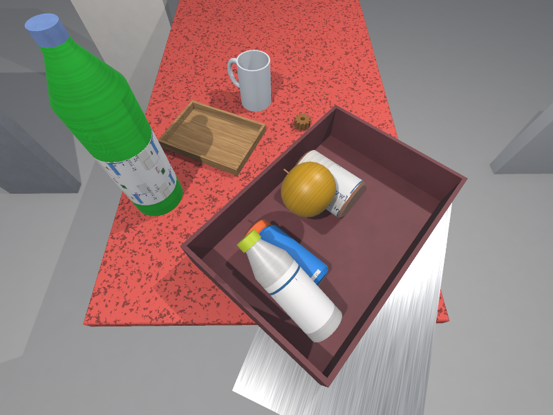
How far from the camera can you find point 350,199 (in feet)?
1.498

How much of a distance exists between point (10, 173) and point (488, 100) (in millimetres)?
2721

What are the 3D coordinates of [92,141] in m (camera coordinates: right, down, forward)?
(-0.223, -0.080, 0.353)

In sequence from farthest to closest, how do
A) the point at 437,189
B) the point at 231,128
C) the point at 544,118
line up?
the point at 544,118, the point at 231,128, the point at 437,189

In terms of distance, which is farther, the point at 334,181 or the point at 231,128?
the point at 231,128

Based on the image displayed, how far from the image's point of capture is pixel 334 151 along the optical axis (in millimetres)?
589

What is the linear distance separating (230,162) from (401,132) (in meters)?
1.471

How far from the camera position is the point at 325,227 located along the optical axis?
0.505m

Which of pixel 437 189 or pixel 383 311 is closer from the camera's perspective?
pixel 383 311

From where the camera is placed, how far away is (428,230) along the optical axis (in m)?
0.423

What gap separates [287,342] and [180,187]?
1.086 feet

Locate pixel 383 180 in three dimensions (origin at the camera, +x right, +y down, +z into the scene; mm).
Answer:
(204, -52, 553)

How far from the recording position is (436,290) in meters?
0.454

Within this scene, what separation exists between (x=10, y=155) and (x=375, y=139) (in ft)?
4.996

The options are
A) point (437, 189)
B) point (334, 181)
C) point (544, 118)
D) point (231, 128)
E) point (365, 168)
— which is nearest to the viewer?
point (334, 181)

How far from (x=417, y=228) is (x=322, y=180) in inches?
8.67

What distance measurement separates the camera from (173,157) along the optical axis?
59.0cm

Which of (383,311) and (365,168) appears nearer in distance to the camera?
(383,311)

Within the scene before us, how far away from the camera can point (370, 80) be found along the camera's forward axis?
0.703 meters

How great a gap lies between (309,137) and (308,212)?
17.7 centimetres

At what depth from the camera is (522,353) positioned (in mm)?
1155

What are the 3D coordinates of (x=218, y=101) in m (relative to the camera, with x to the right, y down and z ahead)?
(-0.135, -0.245, 0.669)

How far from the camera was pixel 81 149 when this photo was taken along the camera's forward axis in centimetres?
168.0
